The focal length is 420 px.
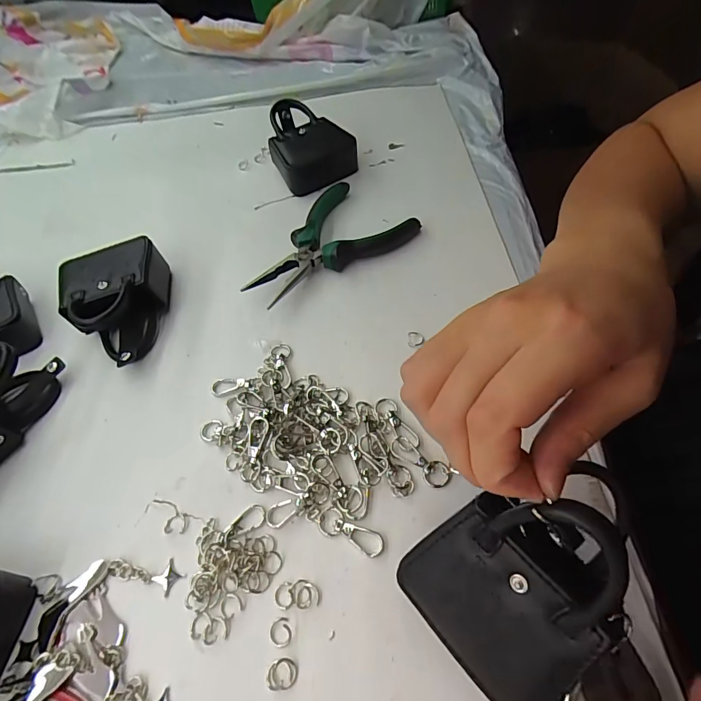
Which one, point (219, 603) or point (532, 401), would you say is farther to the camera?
point (219, 603)

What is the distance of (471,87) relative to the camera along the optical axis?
506 mm

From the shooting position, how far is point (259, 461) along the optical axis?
10.37 inches

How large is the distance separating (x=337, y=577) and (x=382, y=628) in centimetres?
3.3

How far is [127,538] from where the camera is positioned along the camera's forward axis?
0.250 m

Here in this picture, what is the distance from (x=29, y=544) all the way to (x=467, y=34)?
0.762m

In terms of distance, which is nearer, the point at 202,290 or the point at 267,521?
the point at 267,521

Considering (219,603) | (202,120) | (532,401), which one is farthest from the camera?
(202,120)

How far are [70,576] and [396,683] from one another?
0.186m

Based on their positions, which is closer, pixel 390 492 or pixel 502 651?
pixel 502 651

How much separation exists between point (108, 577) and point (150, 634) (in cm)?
4.1

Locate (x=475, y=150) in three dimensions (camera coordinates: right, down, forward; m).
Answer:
(0.131, -0.209, 0.442)

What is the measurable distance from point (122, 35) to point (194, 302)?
621mm

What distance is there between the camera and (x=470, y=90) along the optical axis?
0.504 meters

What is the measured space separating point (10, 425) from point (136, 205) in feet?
0.841

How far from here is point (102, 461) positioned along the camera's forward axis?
0.280 meters

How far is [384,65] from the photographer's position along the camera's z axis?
562mm

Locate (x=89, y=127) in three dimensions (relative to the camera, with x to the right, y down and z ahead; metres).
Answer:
(-0.337, -0.288, 0.547)

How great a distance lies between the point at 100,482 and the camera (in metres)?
0.271

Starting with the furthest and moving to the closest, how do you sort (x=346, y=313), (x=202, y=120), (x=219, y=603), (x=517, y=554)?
(x=202, y=120)
(x=346, y=313)
(x=219, y=603)
(x=517, y=554)

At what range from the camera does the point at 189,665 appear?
0.212m

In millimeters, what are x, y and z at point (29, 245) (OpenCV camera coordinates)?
(-322, -105, 425)

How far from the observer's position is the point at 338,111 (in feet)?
1.780
